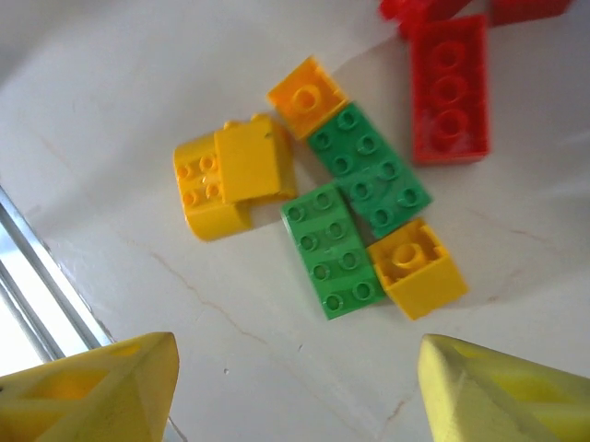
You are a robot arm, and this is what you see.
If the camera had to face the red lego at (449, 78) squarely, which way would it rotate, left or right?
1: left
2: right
2
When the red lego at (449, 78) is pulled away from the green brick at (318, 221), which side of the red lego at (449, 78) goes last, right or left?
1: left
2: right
1
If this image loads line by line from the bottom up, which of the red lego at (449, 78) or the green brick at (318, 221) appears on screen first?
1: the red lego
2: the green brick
2
